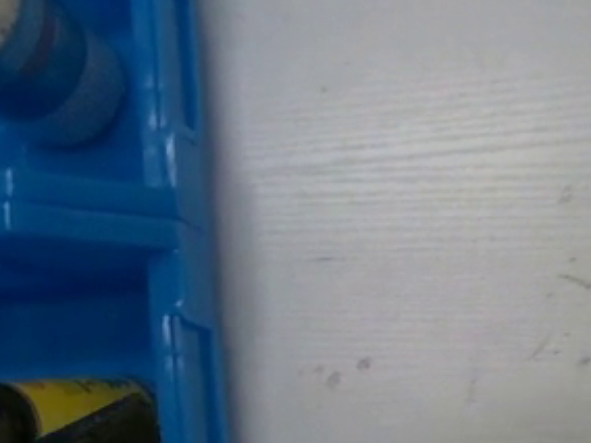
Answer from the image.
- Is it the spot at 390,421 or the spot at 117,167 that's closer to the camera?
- The spot at 390,421
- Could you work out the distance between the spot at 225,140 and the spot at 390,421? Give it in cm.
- 15.4 cm
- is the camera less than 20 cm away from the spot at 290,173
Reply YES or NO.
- NO
